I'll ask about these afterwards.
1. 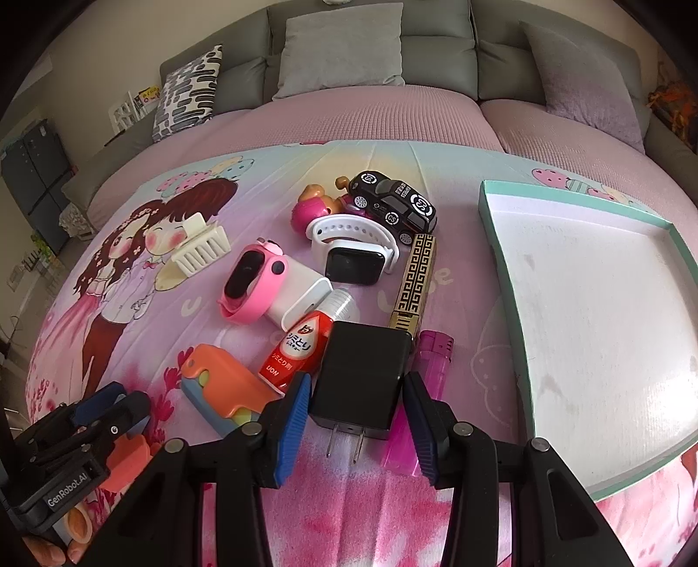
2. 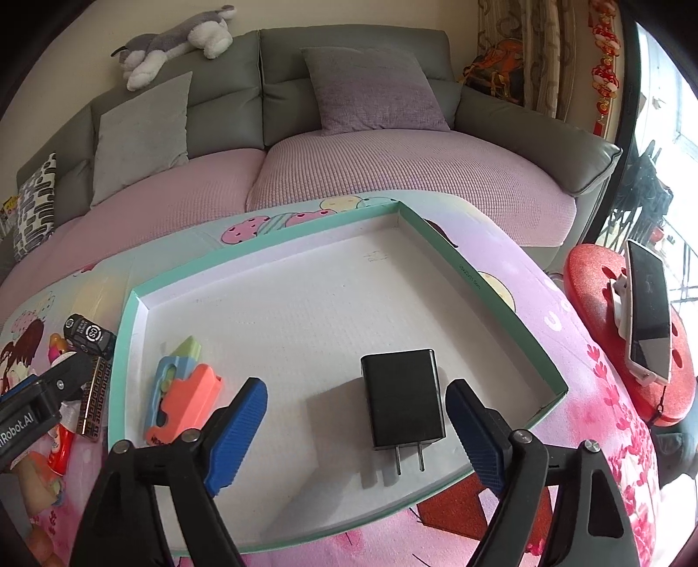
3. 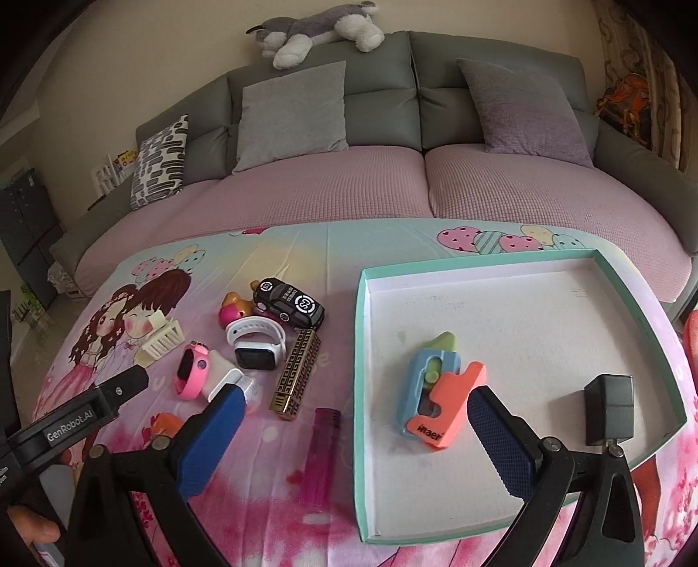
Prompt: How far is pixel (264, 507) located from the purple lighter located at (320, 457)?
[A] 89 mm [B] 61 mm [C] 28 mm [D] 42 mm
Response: B

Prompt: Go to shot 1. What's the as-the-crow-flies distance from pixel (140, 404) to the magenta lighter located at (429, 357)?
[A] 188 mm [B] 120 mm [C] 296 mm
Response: A

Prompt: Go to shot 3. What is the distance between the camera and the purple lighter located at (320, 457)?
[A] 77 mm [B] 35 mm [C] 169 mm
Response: C

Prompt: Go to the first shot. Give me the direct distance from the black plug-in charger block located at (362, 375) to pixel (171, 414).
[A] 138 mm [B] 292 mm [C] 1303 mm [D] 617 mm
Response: A

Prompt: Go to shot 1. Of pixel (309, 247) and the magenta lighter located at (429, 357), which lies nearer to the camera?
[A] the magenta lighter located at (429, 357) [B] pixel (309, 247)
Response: A

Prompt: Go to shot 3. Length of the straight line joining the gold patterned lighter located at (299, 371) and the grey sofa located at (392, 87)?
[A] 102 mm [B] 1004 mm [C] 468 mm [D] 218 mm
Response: B

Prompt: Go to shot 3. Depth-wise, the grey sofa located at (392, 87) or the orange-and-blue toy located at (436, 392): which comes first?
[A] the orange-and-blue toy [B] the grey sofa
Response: A

